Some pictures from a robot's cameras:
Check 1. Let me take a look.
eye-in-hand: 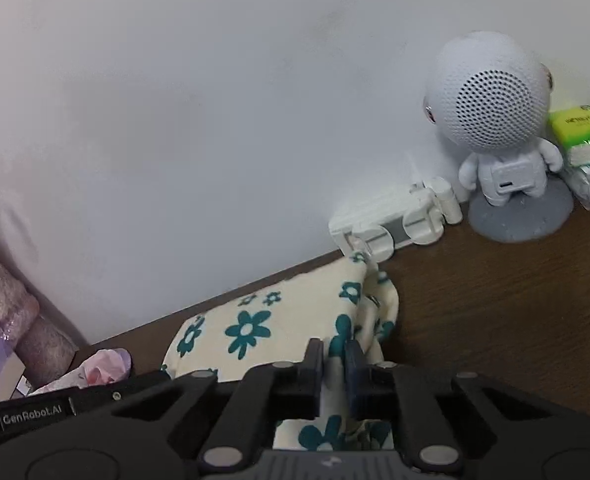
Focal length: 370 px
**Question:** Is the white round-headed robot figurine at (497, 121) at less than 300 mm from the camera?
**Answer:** Yes

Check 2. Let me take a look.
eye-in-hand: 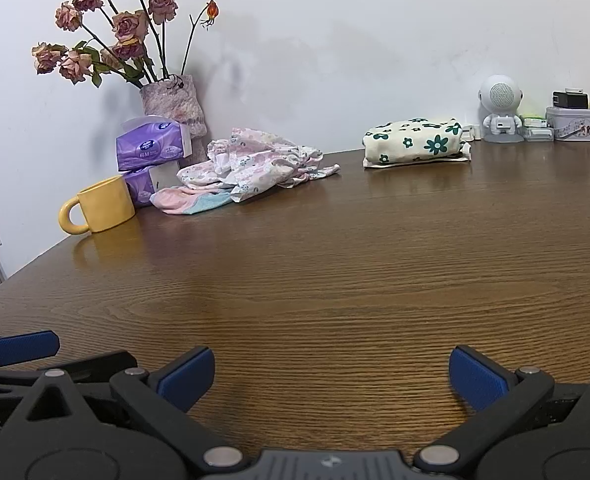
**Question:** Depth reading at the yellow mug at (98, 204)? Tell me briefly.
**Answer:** It's roughly 578 mm from the lens.

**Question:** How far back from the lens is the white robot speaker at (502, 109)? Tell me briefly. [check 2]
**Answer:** Depth: 593 mm.

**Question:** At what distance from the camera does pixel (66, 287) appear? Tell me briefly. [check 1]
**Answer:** Roughly 469 mm.

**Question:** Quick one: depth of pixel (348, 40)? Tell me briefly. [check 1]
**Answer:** Depth: 238 mm.

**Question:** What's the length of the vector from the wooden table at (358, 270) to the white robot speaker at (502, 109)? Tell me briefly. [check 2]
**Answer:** Somewhere around 547 mm.

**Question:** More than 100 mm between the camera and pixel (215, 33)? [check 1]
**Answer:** Yes

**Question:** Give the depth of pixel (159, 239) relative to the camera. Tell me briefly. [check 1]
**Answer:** Looks like 378 mm.

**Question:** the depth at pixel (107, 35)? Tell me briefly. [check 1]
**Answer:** I'd say 259 mm.

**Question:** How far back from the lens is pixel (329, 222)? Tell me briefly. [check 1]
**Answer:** The depth is 330 mm.

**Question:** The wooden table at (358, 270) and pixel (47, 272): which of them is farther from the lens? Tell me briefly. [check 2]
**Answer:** Pixel (47, 272) lies farther out.

